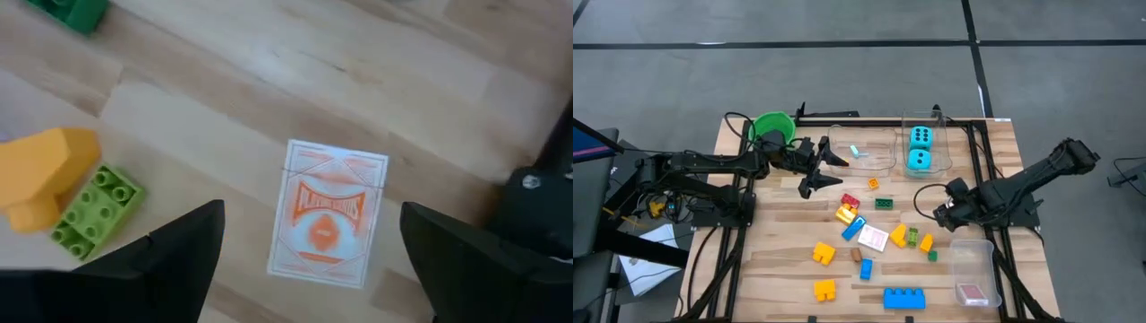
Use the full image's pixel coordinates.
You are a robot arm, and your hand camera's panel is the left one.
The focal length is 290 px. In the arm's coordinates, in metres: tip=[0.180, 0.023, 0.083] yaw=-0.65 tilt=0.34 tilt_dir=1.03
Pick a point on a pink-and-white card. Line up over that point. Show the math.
Pink-and-white card: at (331, 211)
Where the gripper would land: (307, 185)
Error right in the picture ≈ 0.018 m
Error up in the picture ≈ -0.018 m
Picture right, in the arm's axes = (cos(yaw), sin(yaw)) = (cos(-0.65), sin(-0.65)) = (0.796, -0.605)
Picture up, in the arm's axes = (-sin(yaw), cos(yaw)) = (0.605, 0.796)
Move = error right * picture right + error up * picture up = 0.018 * (0.796, -0.605) + (-0.018) * (0.605, 0.796) = (0.003, -0.025) m
New position = tip + move = (0.180, 0.023) + (0.003, -0.025) = (0.183, -0.002) m
Distance to move = sqrt(0.003^2 + (-0.025)^2) = 0.025 m
Lined up before the move (within 0.02 m)? 0.025 >= 0.02, so no
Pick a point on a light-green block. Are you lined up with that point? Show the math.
Light-green block: at (97, 213)
Where the gripper would land: (307, 185)
Error right in the picture ≈ -0.139 m
Error up in the picture ≈ -0.018 m
Picture right, in the arm's axes = (cos(yaw), sin(yaw)) = (cos(-0.65), sin(-0.65)) = (0.796, -0.605)
Picture up, in the arm's axes = (-sin(yaw), cos(yaw)) = (0.605, 0.796)
Move = error right * picture right + error up * picture up = -0.139 * (0.796, -0.605) + (-0.018) * (0.605, 0.796) = (-0.122, 0.070) m
New position = tip + move = (0.180, 0.023) + (-0.122, 0.070) = (0.058, 0.093) m
Distance to move = sqrt((-0.122)^2 + 0.070^2) = 0.141 m
Lined up (within 0.02 m)? 0.141 >= 0.02, so no
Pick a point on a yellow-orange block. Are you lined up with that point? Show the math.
Yellow-orange block: at (44, 175)
Where the gripper would land: (307, 185)
Error right in the picture ≈ -0.164 m
Error up in the picture ≈ 0.008 m
Picture right, in the arm's axes = (cos(yaw), sin(yaw)) = (cos(-0.65), sin(-0.65)) = (0.796, -0.605)
Picture up, in the arm's axes = (-sin(yaw), cos(yaw)) = (0.605, 0.796)
Move = error right * picture right + error up * picture up = -0.164 * (0.796, -0.605) + 0.008 * (0.605, 0.796) = (-0.126, 0.106) m
New position = tip + move = (0.180, 0.023) + (-0.126, 0.106) = (0.054, 0.129) m
Distance to move = sqrt((-0.126)^2 + 0.106^2) = 0.165 m
Lined up (within 0.02 m)? 0.165 >= 0.02, so no
